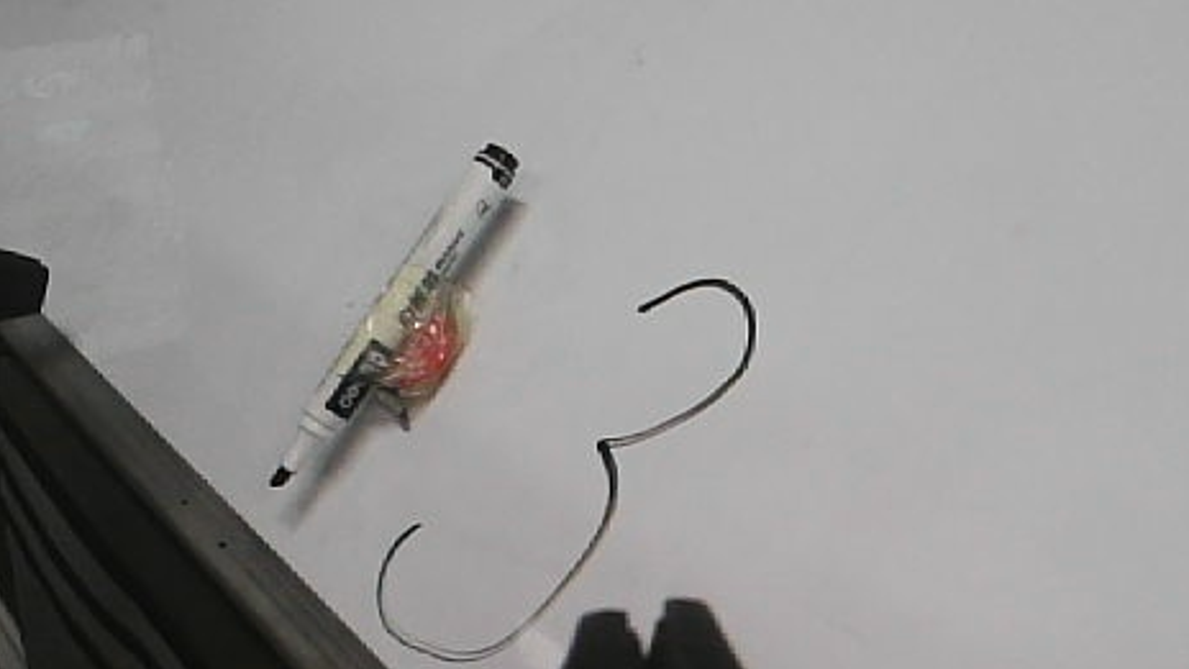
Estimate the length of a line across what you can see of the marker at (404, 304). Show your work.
Actual size ≈ 13.7 cm
Opposite edges: (278, 486), (509, 154)
Size in the image = √((509 − 278)² + (486 − 154)²) = 404 px
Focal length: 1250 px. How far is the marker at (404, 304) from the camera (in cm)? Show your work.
Distance = focal length × actual size / size in the image = 1250 × 13.7 / 404 = 42.4 cm
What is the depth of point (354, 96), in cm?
53.3
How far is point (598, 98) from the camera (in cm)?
45.3
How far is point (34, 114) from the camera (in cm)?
68.2
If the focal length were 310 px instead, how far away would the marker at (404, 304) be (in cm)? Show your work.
Distance = focal length × actual size / size in the image = 310 × 13.7 / 404 = 10.5 cm
